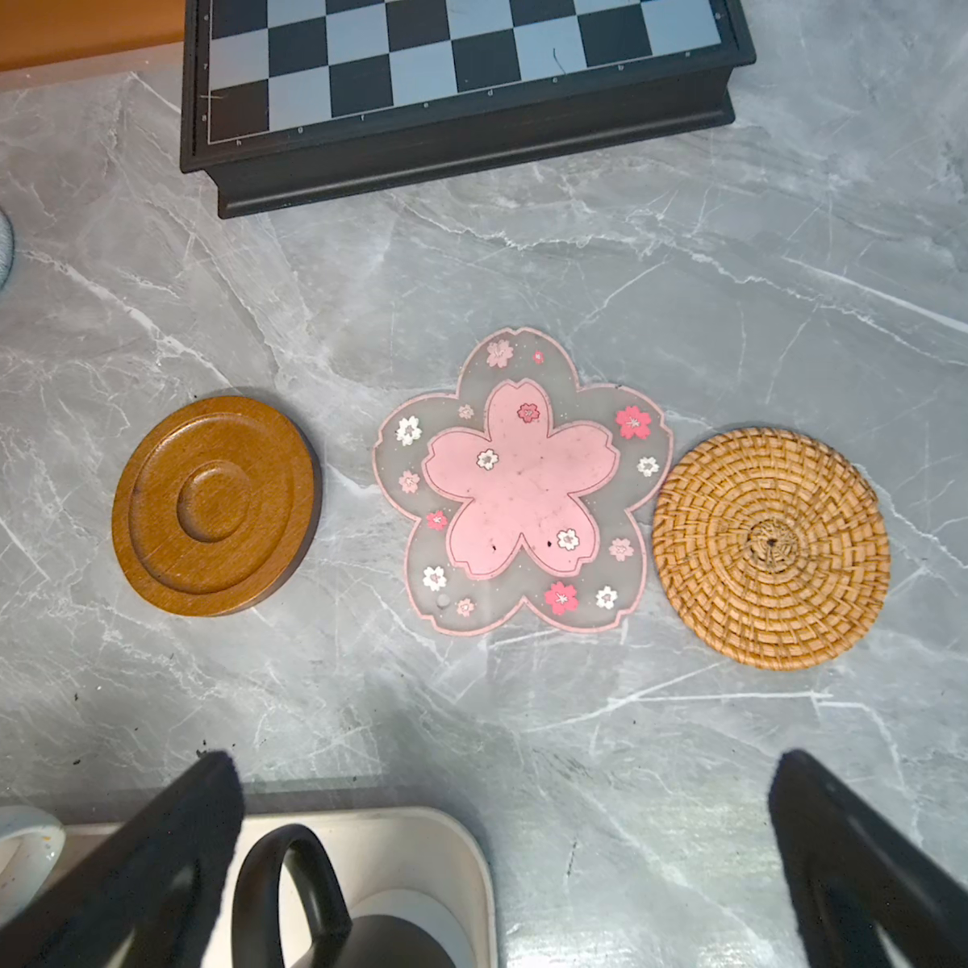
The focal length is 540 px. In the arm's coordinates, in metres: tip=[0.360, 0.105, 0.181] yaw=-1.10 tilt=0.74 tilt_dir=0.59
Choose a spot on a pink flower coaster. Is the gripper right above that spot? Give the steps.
Pink flower coaster: at (519, 465)
Where the gripper would land: (538, 681)
Gap right in the image ≈ -0.007 m
Gap up in the image ≈ 0.099 m
Image right, in the arm's axes = (cos(yaw), sin(yaw)) = (cos(-1.10), sin(-1.10)) = (0.454, -0.891)
Image up, in the arm's axes = (-sin(yaw), cos(yaw)) = (0.891, 0.454)
Move = gap right × image right + gap up × image up = -0.007 × (0.454, -0.891) + 0.099 × (0.891, 0.454) = (0.085, 0.051) m
New position = tip + move = (0.360, 0.105) + (0.085, 0.051) = (0.445, 0.156) m
Length of the move = √(0.085² + 0.051²) = 0.099 m
Lined up (within 0.02 m)? 0.099 ≥ 0.02, so no
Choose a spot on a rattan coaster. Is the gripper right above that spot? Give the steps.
Rattan coaster: at (766, 536)
Where the gripper would land: (538, 681)
Gap right in the image ≈ 0.110 m
Gap up in the image ≈ 0.060 m
Image right, in the arm's axes = (cos(yaw), sin(yaw)) = (cos(-1.10), sin(-1.10)) = (0.454, -0.891)
Image up, in the arm's axes = (-sin(yaw), cos(yaw)) = (0.891, 0.454)
Move = gap right × image right + gap up × image up = 0.110 × (0.454, -0.891) + 0.060 × (0.891, 0.454) = (0.103, -0.071) m
New position = tip + move = (0.360, 0.105) + (0.103, -0.071) = (0.463, 0.034) m
Length of the move = √(0.103² + (-0.071)²) = 0.125 m
Lined up (within 0.02 m)? 0.125 ≥ 0.02, so no
